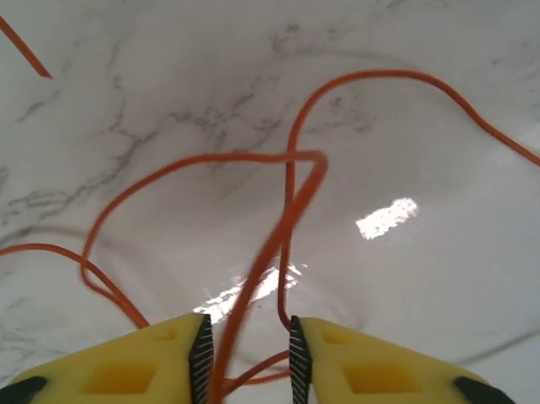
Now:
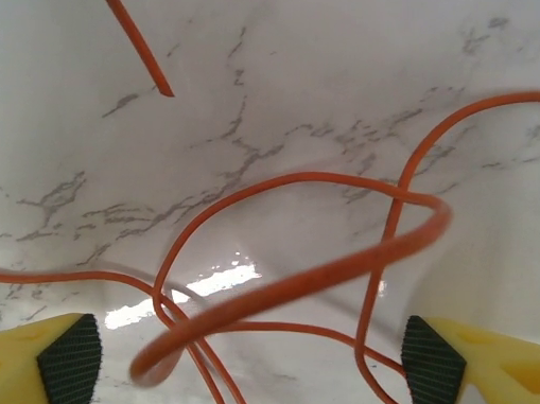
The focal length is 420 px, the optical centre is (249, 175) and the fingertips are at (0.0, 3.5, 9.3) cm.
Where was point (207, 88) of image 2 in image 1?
[94, 92]
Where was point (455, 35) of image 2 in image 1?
[265, 39]
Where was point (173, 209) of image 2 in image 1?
[80, 190]
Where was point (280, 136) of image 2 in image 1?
[153, 124]
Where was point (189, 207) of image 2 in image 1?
[92, 187]
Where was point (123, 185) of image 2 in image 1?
[38, 175]
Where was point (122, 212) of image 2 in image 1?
[40, 197]
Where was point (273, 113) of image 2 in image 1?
[145, 107]
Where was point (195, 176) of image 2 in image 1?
[93, 162]
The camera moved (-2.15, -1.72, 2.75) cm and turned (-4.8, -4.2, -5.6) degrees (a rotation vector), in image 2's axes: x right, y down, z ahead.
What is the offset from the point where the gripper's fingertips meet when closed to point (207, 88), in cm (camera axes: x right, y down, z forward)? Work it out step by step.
Match in image 1: (94, 92)
Lens distortion: small
With the camera's turn undone = (94, 92) rotated by (4.8, 4.2, 5.6) degrees = (136, 44)
Shift in x = 136 - 207 = -71 px
Pixels from centre = 136 - 249 = -113 px
Depth = (focal length * move right - pixels from centre * move ahead) / shift = (420 * (-2.15) - (-113) * 2.75) / (-71) = (-903 - (-310.75)) / (-71) = -592.25 / (-71) = 8.3 cm
Right of the camera = (x - centre x) * depth / focal length = (207 - 249) * 8.3 / 420 = -0.8 cm
Down from the camera = (y - centre y) * depth / focal length = (88 - 175) * 8.3 / 420 = -1.7 cm
Offset = (right, down, depth) - fingertips = (-0.8, -1.7, 8.3) - (0.0, 3.5, 9.3) = (-0.8, -5.2, -1.0) cm
Between the fingers? no
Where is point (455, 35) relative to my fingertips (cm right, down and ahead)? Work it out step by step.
Match in image 1: (265, 39)
Lens distortion: small
With the camera's turn undone = (265, 39) rotated by (4.8, 4.2, 5.6) degrees = (312, 2)
Shift in x = 312 - 455 = -143 px
Pixels from centre = 312 - 249 = 63 px
Depth = (focal length * move right - pixels from centre * move ahead) / shift = (420 * (-2.15) - 63 * 2.75) / (-143) = (-903 - 173.25) / (-143) = -1076.25 / (-143) = 7.5 cm
Right of the camera = (x - centre x) * depth / focal length = (455 - 249) * 7.5 / 420 = 3.7 cm
Down from the camera = (y - centre y) * depth / focal length = (35 - 175) * 7.5 / 420 = -2.5 cm
Offset = (right, down, depth) - fingertips = (3.7, -2.5, 7.5) - (0.0, 3.5, 9.3) = (3.7, -6.0, -1.8) cm
Between the fingers? no
